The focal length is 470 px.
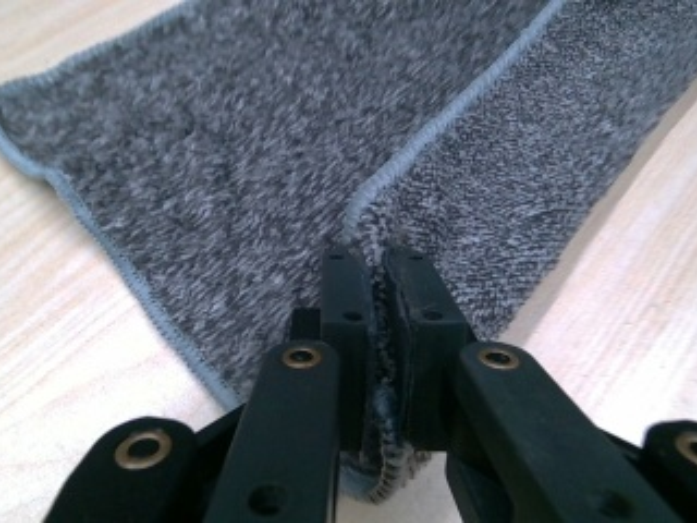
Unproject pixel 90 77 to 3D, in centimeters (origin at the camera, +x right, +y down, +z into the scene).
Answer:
(-10.9, -7.8, 19.4)

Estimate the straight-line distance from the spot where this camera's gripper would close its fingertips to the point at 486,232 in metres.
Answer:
0.059

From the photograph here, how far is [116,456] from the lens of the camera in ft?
0.186

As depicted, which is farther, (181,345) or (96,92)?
(96,92)

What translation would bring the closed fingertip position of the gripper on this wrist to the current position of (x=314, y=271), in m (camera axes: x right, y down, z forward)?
(-0.016, -0.005, 0.030)

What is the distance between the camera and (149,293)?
14.0cm

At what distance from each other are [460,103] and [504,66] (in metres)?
0.031

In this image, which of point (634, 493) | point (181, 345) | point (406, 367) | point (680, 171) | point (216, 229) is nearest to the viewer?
point (634, 493)

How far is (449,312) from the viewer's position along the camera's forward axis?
0.083 m

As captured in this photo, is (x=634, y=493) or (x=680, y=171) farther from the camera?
(x=680, y=171)

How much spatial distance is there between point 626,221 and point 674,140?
0.159ft

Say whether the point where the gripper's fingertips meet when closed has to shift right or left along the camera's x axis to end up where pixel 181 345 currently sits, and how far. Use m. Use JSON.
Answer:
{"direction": "left", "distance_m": 0.051}

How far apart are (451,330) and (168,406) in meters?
0.086

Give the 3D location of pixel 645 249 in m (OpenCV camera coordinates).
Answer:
(0.098, -0.004, 0.159)

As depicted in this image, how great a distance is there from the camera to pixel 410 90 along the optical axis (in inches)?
7.64

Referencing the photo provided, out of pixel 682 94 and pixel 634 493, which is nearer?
pixel 634 493

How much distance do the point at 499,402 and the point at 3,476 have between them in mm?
131

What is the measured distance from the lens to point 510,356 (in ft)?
0.243

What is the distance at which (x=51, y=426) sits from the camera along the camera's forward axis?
0.127m

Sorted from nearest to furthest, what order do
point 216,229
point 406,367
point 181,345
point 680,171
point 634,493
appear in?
point 634,493 < point 406,367 < point 181,345 < point 216,229 < point 680,171

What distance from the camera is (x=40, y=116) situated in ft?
0.605

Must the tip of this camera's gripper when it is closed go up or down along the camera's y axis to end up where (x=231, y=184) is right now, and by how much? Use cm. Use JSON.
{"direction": "up", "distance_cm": 3.5}

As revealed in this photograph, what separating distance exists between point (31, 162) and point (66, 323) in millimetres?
69

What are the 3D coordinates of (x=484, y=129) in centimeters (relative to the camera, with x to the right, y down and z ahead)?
(5.1, -4.9, 17.9)

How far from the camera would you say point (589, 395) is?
134 mm

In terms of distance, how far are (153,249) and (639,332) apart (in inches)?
6.00

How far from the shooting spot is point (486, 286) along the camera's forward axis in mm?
137
